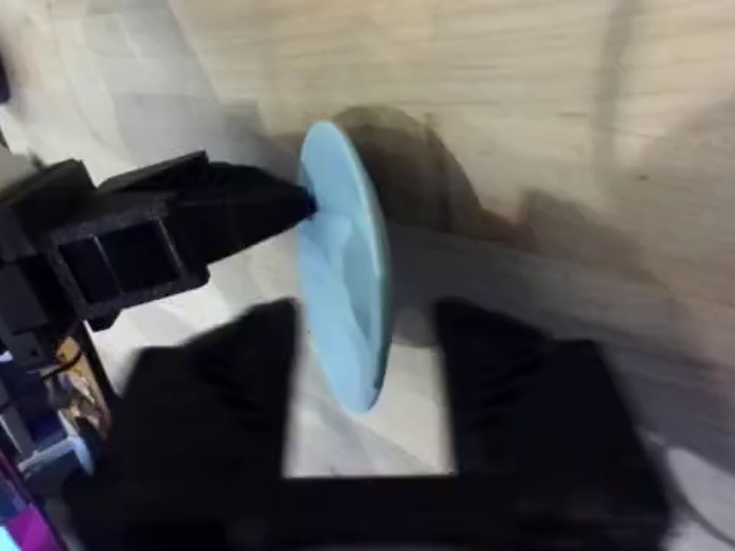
- Which is further off, point column 342, row 236 or point column 365, row 270?
A) point column 342, row 236 B) point column 365, row 270
- A)
- Compute the depth of point column 176, row 205 in camera coordinates.
A) 15.1 in B) 2.6 in C) 8.4 in D) 4.7 in
- C)
- How far does the camera sit from point column 5, row 280?
A) 5.4 in B) 11.6 in C) 16.9 in D) 7.9 in
- D)
- How far into the scene is point column 366, row 208, counting from the camera?
A) 6.9 in B) 3.5 in
- A)
- How far off is point column 343, row 299 from whoever took this picture?
A) 9.1 in B) 4.5 in
- A)
- Please report the distance between the lens and point column 270, row 259.
A) 17.5 in B) 12.5 in
- B)
- Let me check the distance from point column 366, row 208 to point column 5, row 280.
A) 0.8 in B) 2.8 in C) 1.5 in D) 5.3 in
- D)
